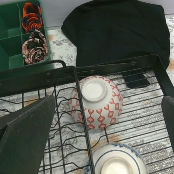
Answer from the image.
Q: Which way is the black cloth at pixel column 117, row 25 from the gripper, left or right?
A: right
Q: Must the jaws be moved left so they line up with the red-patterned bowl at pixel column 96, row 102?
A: Yes
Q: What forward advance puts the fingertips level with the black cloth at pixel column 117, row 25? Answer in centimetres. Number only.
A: 34.9
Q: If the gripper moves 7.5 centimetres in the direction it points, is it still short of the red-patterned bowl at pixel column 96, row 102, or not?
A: Yes
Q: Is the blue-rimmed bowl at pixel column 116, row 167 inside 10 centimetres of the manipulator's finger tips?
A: No
